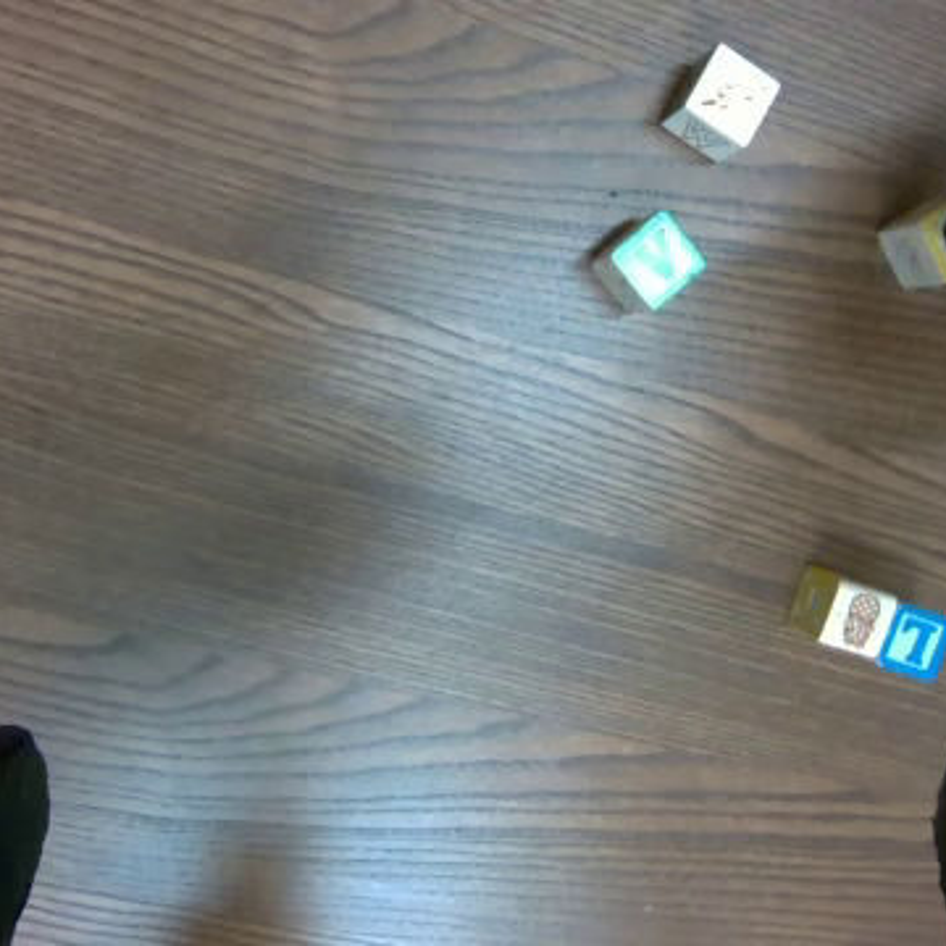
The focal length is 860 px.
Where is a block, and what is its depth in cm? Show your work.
Position in the image: (718, 114)
Edge pixels: (687, 82), (755, 127)
Size in the image = sqrt((755 - 687)**2 + (127 - 82)**2) = 82 px
Actual size ~ 3.3 cm
Depth = focal length * actual size / size in the image = 860 * 3.3 / 82 = 34.6 cm
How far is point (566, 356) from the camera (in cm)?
37.2
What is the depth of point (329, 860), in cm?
38.8
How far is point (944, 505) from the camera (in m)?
0.409
